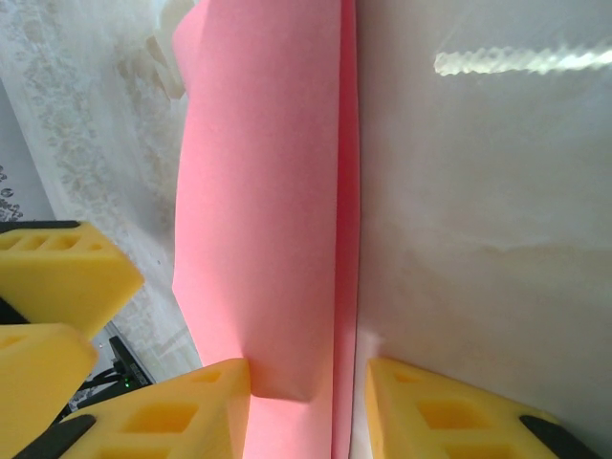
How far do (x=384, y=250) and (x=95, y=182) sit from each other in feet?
0.809

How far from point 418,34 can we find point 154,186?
143 millimetres

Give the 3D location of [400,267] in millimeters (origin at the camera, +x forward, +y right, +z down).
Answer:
(76, 19, 7)

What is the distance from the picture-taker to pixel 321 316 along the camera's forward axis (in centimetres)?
9.1

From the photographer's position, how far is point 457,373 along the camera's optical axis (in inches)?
2.91

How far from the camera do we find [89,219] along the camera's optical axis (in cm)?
32.9

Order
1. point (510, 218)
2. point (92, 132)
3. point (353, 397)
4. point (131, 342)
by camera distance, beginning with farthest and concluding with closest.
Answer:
point (131, 342)
point (92, 132)
point (353, 397)
point (510, 218)

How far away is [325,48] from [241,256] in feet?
0.169

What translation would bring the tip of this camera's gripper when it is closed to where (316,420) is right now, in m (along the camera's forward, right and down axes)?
(0.012, 0.002, 0.017)

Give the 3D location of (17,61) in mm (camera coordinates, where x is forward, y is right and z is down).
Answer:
(326, -253, -151)

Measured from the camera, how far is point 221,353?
0.113 metres

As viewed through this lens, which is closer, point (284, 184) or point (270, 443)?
point (284, 184)

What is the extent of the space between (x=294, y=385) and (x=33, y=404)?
0.208 ft

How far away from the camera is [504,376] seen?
66mm

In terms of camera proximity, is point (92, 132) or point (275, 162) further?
point (92, 132)

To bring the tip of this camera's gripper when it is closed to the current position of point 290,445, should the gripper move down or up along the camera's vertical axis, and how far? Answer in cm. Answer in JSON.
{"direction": "down", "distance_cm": 2.9}

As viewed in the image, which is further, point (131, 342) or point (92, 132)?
point (131, 342)

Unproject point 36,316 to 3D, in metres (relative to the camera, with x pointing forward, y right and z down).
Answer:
(0.131, -0.095, 0.029)

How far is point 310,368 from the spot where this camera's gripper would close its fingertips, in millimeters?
4

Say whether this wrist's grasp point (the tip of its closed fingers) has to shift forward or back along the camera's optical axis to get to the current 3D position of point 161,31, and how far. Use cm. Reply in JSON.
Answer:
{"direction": "forward", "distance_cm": 2.2}

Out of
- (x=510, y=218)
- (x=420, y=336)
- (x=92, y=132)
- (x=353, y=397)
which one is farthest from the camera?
(x=92, y=132)

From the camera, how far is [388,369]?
0.082 m

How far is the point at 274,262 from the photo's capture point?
8.9 cm

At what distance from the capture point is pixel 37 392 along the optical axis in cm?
9.1

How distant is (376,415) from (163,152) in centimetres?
12.2

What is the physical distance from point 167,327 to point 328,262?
196 mm

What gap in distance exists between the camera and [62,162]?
33.2 centimetres
